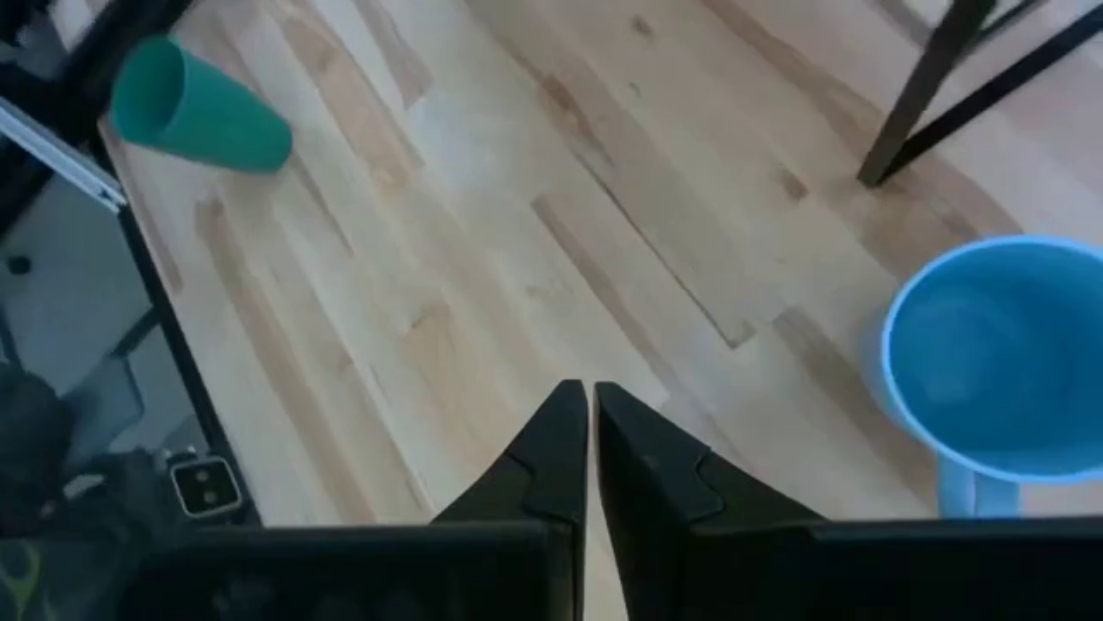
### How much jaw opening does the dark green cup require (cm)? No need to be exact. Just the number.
7

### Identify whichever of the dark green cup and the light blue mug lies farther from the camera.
dark green cup

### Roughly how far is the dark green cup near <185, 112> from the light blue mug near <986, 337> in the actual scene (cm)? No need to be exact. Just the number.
49

